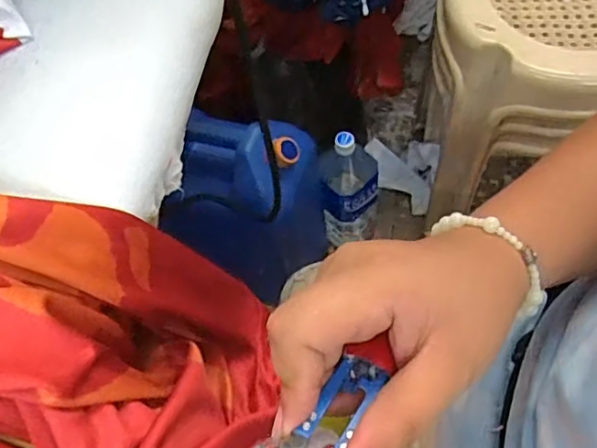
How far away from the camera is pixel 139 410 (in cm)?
31.5

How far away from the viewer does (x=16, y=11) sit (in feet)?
1.291

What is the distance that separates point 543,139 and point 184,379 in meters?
0.569

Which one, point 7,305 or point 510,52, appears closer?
point 7,305

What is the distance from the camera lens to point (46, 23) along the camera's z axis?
40.2 cm

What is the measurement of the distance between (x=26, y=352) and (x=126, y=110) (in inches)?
6.93

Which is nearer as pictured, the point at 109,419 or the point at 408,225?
the point at 109,419

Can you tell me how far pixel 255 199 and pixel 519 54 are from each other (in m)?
0.384

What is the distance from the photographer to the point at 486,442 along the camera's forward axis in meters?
0.357

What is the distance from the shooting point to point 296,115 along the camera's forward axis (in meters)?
1.275

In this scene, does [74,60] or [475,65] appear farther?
[475,65]

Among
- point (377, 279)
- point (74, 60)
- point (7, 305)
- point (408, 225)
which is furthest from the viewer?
point (408, 225)

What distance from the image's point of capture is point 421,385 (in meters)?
0.210

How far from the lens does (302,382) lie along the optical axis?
20.7 cm

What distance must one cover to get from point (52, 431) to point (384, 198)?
0.949 meters

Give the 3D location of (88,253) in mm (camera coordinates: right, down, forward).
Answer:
(-116, 15, 331)

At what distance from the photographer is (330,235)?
1.107 m

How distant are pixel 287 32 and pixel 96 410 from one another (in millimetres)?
711

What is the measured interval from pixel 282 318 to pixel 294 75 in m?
0.968

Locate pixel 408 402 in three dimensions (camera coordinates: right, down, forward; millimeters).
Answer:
(41, 64, 208)

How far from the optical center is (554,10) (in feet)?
2.228

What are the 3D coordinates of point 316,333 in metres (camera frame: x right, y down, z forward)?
(0.007, 0.038, 0.204)

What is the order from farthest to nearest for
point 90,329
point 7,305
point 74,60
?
point 74,60, point 90,329, point 7,305
